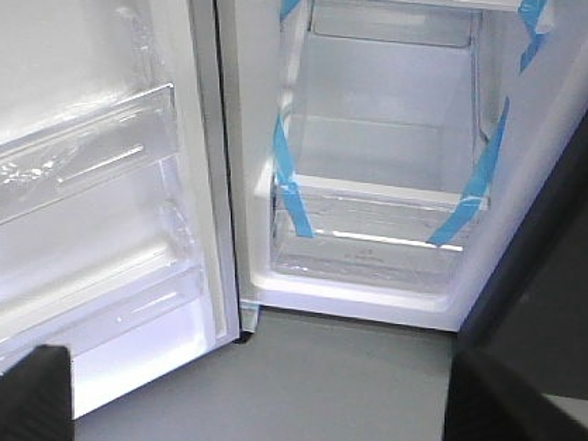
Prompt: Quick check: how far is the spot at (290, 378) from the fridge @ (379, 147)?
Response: 440 mm

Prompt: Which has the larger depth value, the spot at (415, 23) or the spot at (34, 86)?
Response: the spot at (415, 23)

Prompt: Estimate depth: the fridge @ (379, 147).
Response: 1261 mm

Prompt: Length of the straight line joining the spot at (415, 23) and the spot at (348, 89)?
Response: 158 mm

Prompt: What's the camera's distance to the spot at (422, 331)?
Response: 1210 mm

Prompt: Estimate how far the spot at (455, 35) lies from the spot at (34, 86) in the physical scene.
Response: 796 mm

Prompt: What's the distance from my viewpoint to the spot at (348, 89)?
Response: 1229 mm

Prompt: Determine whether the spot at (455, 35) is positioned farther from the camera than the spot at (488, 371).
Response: yes

